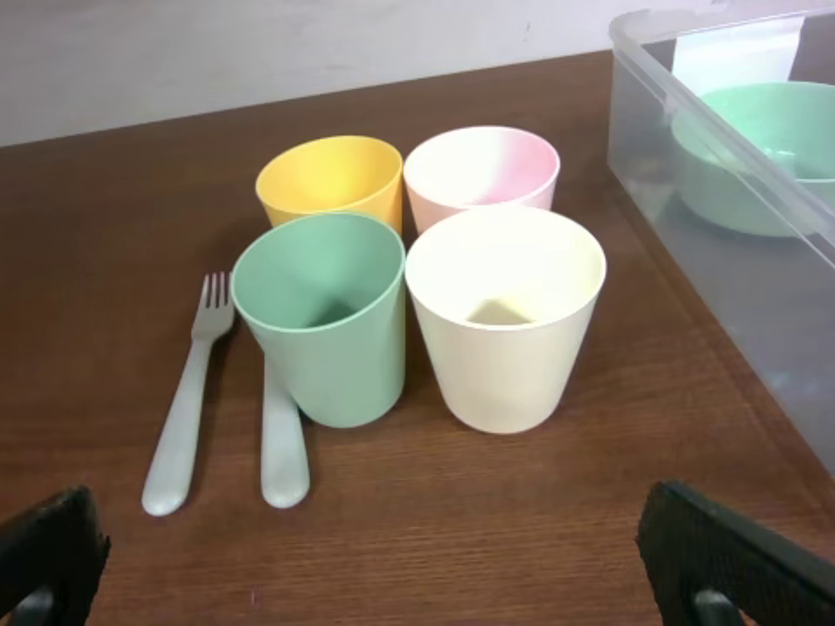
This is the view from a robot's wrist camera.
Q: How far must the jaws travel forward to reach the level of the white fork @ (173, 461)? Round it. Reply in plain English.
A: Still 6 in.
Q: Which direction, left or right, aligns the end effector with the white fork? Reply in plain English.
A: Confirmed: left.
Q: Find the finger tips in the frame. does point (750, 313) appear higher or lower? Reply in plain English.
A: In the frame, point (750, 313) appears higher than the finger tips.
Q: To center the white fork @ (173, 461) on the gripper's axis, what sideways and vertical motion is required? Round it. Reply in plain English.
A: Shift 4 in left and 4 in down.
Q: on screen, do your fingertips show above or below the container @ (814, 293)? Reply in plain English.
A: In the image, the fingertips are below the container @ (814, 293).
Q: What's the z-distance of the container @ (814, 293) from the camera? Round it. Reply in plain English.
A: It's roughly 8 in from the lens.
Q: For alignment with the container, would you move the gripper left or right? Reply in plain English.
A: Easy: right.
